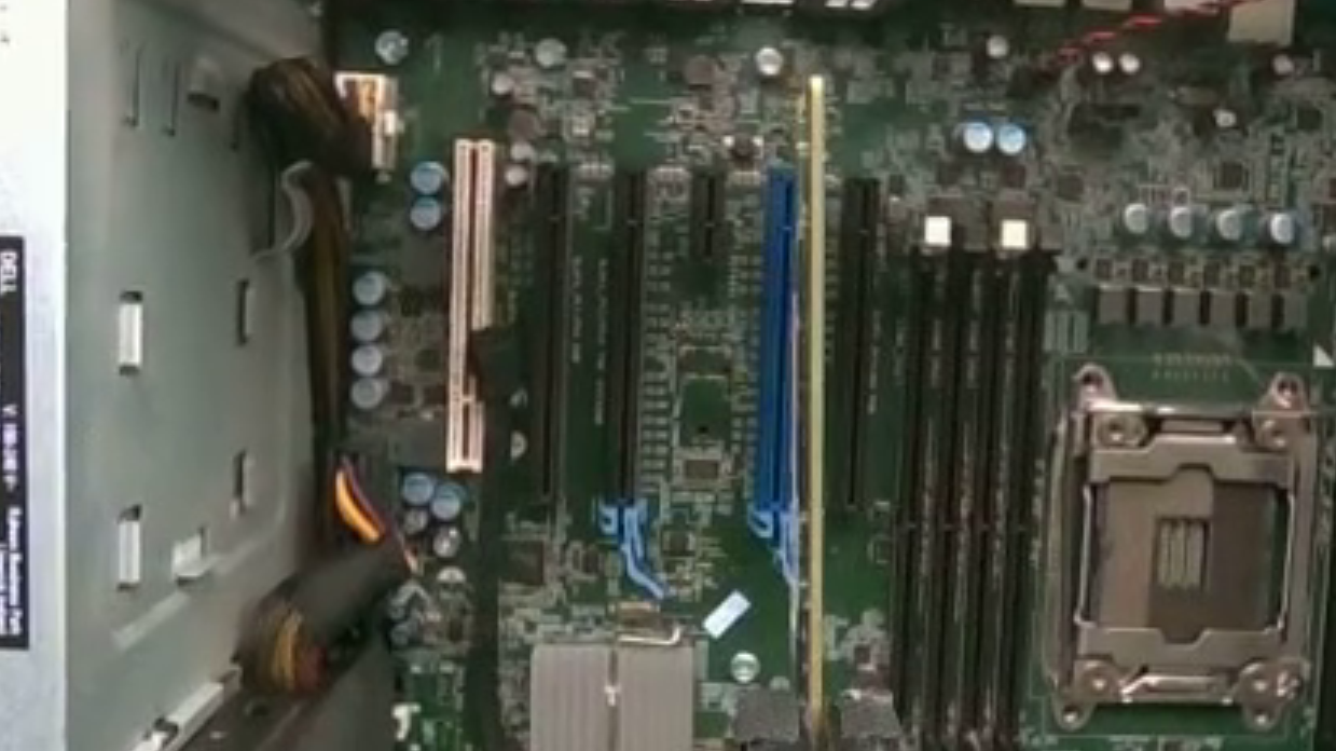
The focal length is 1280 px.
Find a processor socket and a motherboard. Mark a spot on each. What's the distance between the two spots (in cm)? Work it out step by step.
Processor socket: pixel (1182, 503), depth ~ 35.3 cm
Motherboard: pixel (1075, 445), depth ~ 35.2 cm
Offset in the image plane ~ 3.4 cm
Depth offset = 35.3 - 35.2 = 0.1 cm
Distance = sqrt(offset in the image plane**2 + depth offset**2) = sqrt(3.4**2 + 0.1**2) = 3.4 cm
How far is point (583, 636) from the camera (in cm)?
35.0
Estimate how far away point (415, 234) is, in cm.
33.6
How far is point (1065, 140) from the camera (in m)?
0.348
